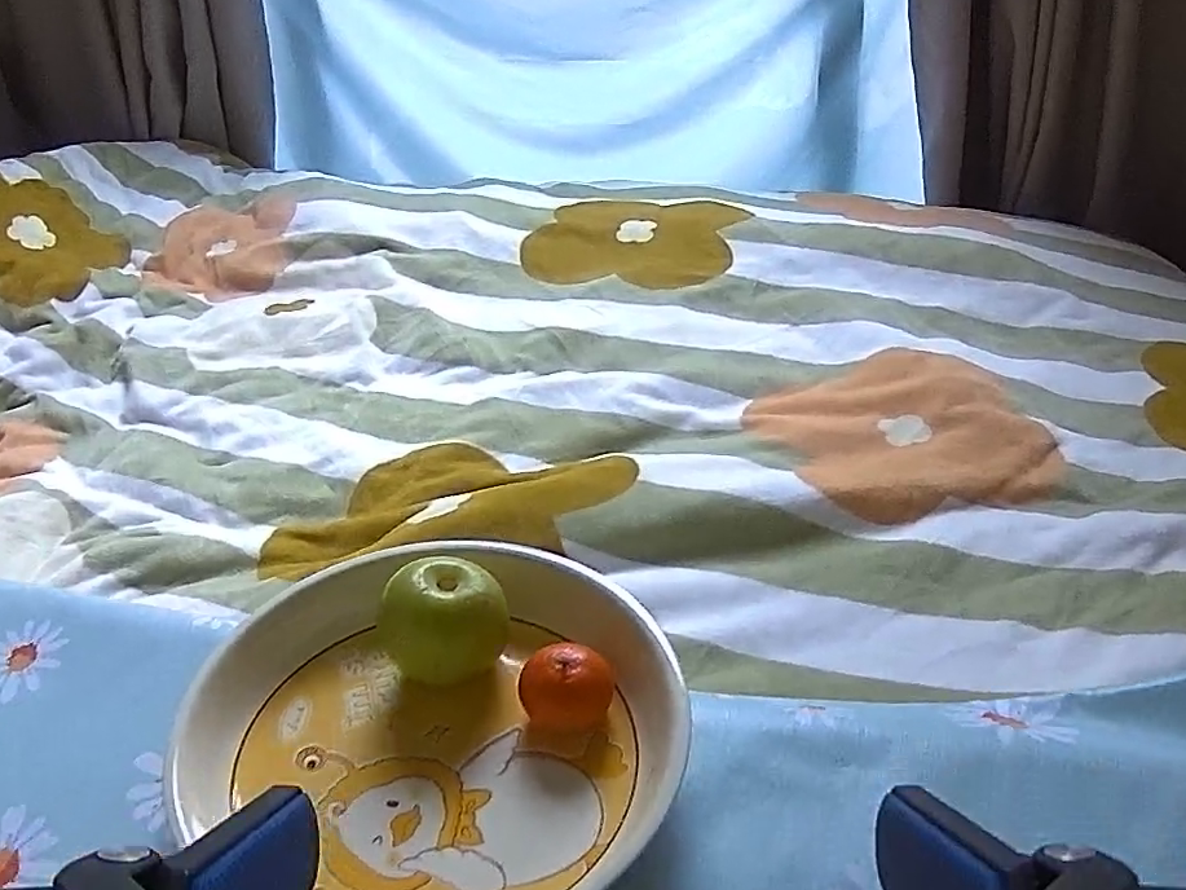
Q: What's the green apple's width? Answer in a sentence.
A: In reality, the green apple is 5.4 centimeters wide.
Q: Distance, the cartoon-printed plate at x=216, y=734 to the green apple at x=445, y=620? Answer in a sentence.
A: Going straight from the cartoon-printed plate to the green apple covers 10.6 centimeters.
Q: What's the camera depth reading for the green apple? Answer in a sentence.
A: The camera is separated from the green apple by 37.4 centimeters.
